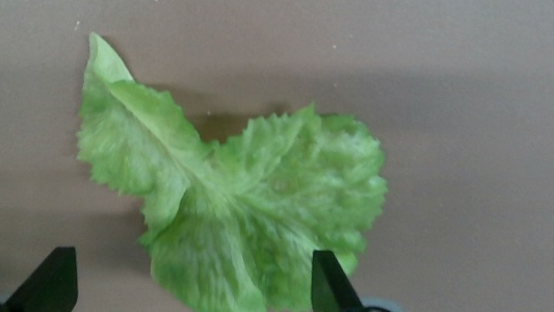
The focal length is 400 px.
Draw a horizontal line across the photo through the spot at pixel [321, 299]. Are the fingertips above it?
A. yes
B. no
A.
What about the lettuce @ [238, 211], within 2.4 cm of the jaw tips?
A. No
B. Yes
A.
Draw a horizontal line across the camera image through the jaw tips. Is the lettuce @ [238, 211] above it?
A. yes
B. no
A.
